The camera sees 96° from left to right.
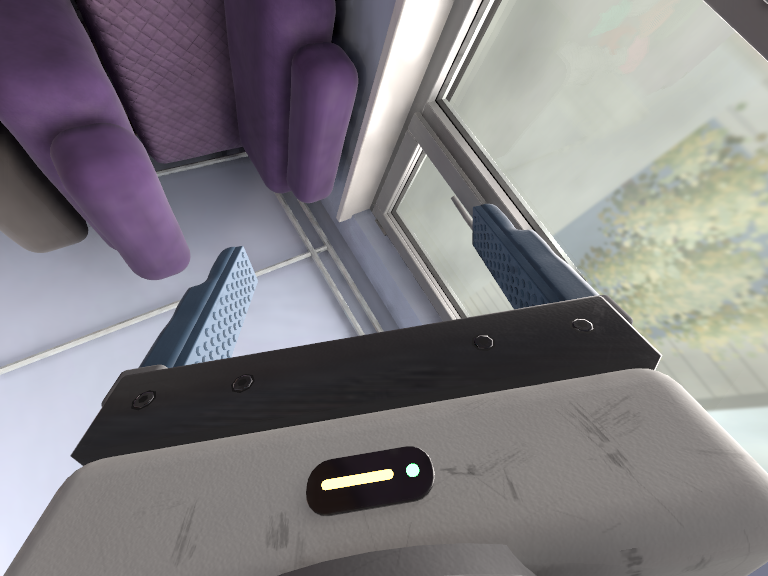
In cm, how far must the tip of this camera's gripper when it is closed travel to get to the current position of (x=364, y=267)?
143.0

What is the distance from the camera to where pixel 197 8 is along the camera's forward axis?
3.242 ft

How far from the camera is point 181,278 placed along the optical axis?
1.37 m

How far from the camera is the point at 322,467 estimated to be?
2.12 inches

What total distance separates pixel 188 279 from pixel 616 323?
154.1 centimetres

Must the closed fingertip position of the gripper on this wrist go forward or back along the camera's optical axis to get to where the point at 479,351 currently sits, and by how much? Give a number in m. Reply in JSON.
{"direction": "back", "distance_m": 0.092}

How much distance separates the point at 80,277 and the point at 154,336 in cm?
34.9

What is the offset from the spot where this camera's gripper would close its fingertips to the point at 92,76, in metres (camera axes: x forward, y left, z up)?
(0.589, 0.618, 0.436)

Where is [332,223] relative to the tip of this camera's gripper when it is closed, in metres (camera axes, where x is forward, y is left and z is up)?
(1.500, 0.235, 0.288)

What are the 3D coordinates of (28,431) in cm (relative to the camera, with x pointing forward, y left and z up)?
(106.8, 109.0, -44.0)

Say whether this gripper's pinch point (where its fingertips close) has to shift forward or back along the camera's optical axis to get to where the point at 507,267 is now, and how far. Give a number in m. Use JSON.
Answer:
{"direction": "back", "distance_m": 0.038}

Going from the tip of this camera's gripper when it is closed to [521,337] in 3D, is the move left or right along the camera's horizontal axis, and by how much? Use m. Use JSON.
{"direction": "right", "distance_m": 0.039}

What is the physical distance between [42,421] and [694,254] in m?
3.08

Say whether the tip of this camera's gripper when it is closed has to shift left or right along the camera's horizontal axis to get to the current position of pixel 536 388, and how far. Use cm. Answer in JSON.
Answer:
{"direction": "right", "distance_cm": 3.7}

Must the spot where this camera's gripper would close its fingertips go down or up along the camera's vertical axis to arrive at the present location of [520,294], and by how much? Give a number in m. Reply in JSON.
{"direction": "down", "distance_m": 0.022}

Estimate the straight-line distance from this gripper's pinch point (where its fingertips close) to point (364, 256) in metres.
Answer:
1.39

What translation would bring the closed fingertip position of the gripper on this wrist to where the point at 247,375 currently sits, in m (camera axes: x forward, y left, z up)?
(-0.089, 0.018, -0.039)

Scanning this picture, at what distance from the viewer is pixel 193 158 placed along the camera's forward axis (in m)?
1.59

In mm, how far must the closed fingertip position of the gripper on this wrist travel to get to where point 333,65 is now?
911

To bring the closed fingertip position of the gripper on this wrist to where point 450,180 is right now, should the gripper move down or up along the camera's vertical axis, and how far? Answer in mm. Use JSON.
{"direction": "up", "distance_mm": 290}
